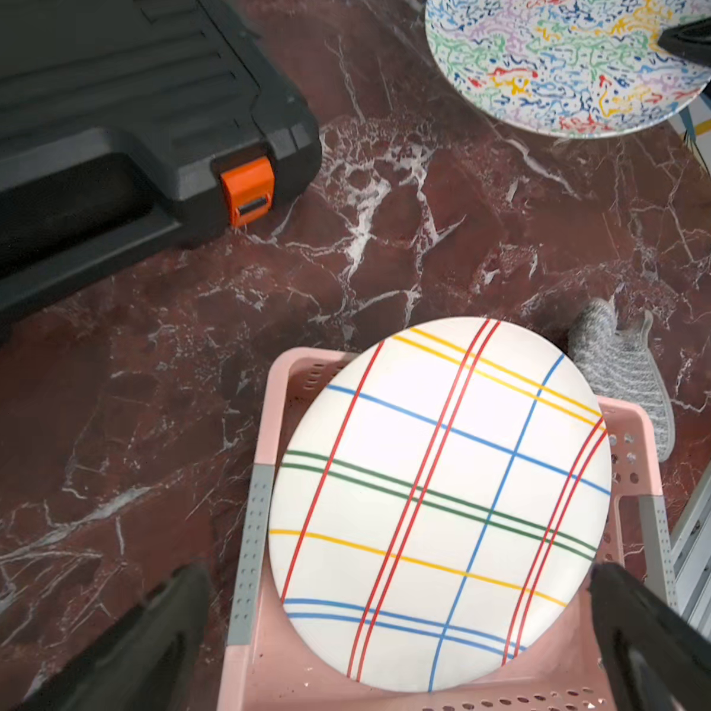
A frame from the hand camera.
From the wrist cam's point of view, where is the basket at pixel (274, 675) relative to the gripper's aim, horizontally and vertically? Use a full sentence. Answer: Lining the jaws up with the basket requires a translation of 8.1 centimeters left and 20.7 centimeters down.
how much further forward from the gripper tips to the grey cloth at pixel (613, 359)
Use a full sentence. Answer: The remaining forward travel before the fingers are even with the grey cloth is 29.0 centimeters.
does the plate at pixel (566, 67) fall within 20 centimeters of gripper tips Answer: no
